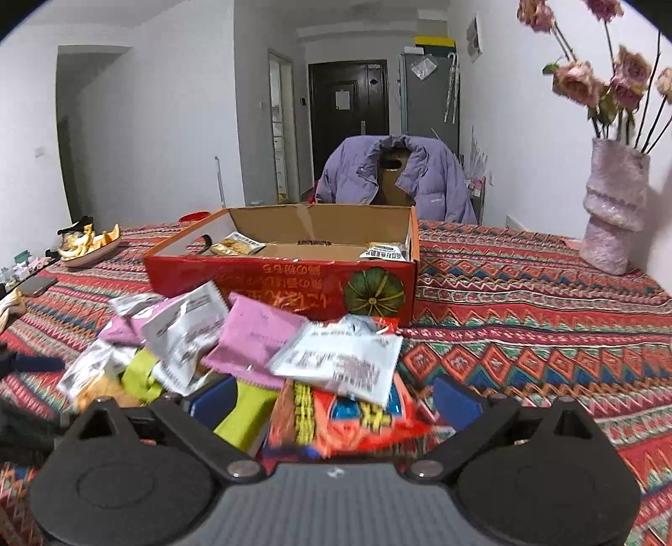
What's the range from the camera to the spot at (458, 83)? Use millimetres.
The distance between the lens and the spot at (458, 83) is 2179 mm.
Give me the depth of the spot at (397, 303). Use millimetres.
Looking through the camera, the spot at (397, 303) is about 292 mm away.
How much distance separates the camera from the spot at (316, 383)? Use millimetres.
Along the camera's viewing axis, the spot at (316, 383) is 202 mm out.
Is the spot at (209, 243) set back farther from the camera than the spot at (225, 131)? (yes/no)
No
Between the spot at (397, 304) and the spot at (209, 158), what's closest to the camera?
Looking at the spot at (397, 304) and the spot at (209, 158), what sits nearer the lens is the spot at (397, 304).
